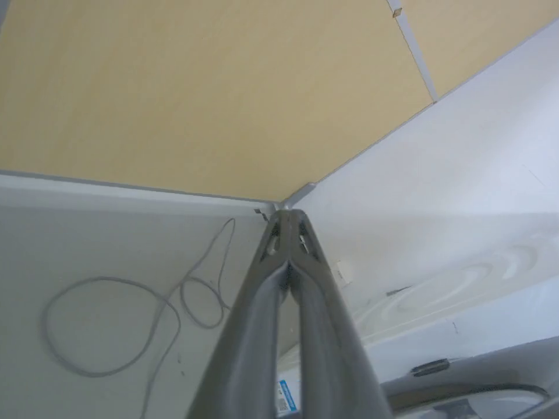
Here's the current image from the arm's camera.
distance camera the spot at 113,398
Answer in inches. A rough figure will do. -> 22 in
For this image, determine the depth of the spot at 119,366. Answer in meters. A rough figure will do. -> 0.59 m
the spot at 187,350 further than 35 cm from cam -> yes
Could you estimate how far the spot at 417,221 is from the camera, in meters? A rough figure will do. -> 0.98 m
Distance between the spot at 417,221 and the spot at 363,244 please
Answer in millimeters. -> 227 mm
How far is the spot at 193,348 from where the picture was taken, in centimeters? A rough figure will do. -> 71 cm
